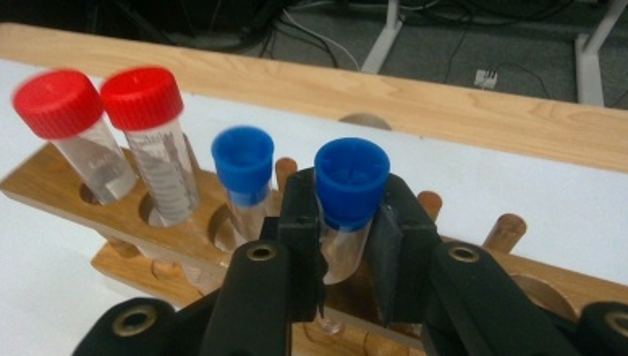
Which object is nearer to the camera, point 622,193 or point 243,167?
point 243,167

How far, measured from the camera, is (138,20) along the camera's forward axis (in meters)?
1.356

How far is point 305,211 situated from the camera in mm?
77

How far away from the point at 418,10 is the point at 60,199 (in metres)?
1.857

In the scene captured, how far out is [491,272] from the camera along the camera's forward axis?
6.4 cm

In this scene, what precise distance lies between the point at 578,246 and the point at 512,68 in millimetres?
1391

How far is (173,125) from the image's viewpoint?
10.4 centimetres

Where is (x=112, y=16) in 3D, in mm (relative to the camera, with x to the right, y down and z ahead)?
(-775, -620, 1333)

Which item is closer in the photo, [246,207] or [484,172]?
[246,207]

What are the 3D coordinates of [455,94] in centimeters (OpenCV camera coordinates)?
(12.9, -7.6, 32.4)

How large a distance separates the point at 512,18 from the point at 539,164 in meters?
1.700

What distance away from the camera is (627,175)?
22.8 centimetres

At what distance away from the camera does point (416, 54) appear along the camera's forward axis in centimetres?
145.9

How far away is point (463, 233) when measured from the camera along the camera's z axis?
0.682ft

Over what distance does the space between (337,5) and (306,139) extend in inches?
69.81

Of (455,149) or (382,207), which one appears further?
(455,149)

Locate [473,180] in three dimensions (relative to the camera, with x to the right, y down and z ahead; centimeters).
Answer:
(10.5, 0.2, 23.3)

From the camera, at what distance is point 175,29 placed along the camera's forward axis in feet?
4.745

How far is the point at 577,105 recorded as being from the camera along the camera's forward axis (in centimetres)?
30.2

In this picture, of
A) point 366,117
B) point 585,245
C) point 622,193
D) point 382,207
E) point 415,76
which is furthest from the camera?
point 415,76

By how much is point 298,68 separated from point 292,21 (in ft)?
5.007

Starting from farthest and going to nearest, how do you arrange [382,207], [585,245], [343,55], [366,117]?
[343,55], [366,117], [585,245], [382,207]

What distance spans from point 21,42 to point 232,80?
314 mm
